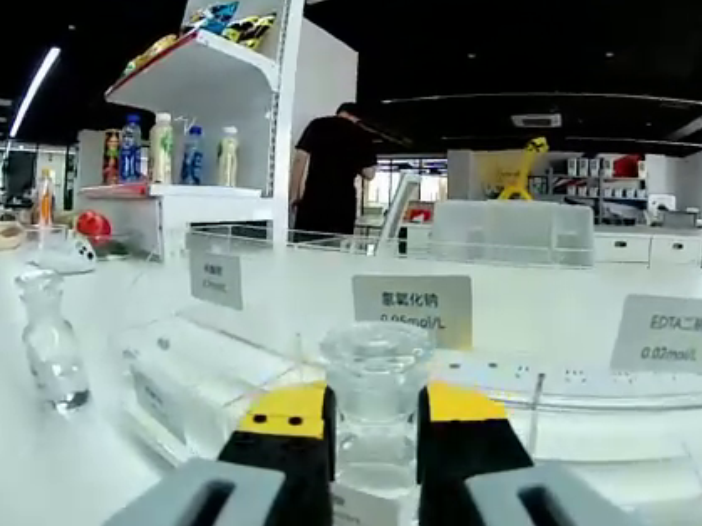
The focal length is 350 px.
(1) Which would the camera see as farther away: the spot at pixel <203, 49> or the spot at pixel <213, 141>?
Solution: spot at pixel <213, 141>
(2) Which would the camera see as farther away: the spot at pixel <211, 339> or the spot at pixel <190, 211>?
Solution: spot at pixel <190, 211>
(3) Which would the camera see as farther away: the spot at pixel <92, 215> or the spot at pixel <342, 81>?
Solution: spot at pixel <342, 81>
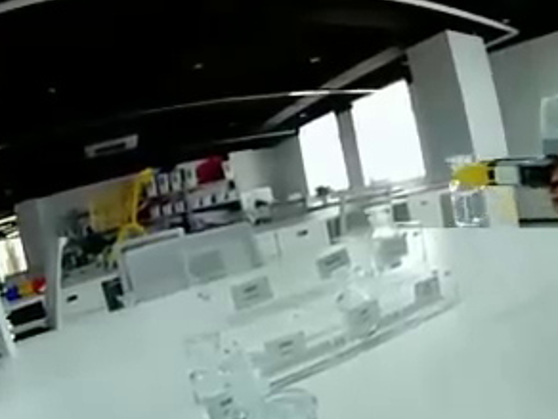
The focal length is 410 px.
(4) Which would the camera see as farther away: the spot at pixel <224, 268> or the spot at pixel <537, 358>?
Solution: spot at pixel <224, 268>
(5) Which would the camera see as farther away: the spot at pixel <241, 293> or the spot at pixel <253, 110>?
Solution: spot at pixel <253, 110>
(6) Which would the camera see as farther away: the spot at pixel <536, 71> or the spot at pixel <459, 410>?
Solution: spot at pixel <536, 71>
